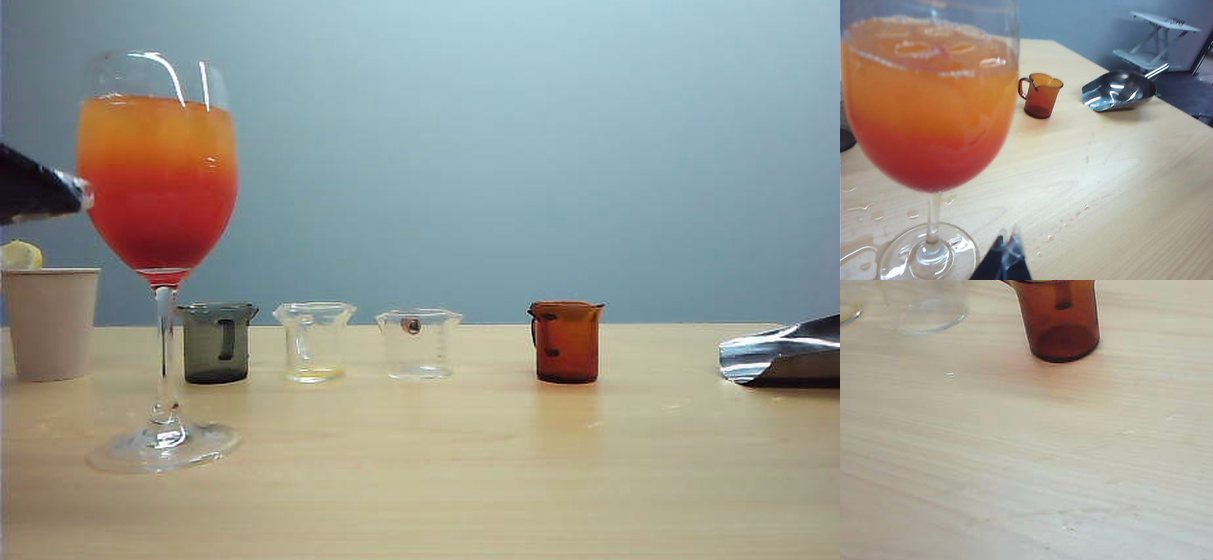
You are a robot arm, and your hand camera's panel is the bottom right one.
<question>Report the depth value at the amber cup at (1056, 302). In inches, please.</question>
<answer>11.9 inches</answer>
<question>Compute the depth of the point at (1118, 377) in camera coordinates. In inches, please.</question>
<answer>12.2 inches</answer>
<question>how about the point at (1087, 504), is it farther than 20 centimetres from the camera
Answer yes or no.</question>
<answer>yes</answer>
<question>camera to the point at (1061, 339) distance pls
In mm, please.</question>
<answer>322 millimetres</answer>
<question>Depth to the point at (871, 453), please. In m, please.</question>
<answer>0.302 metres</answer>
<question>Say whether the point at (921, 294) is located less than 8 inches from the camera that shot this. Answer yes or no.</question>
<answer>no</answer>
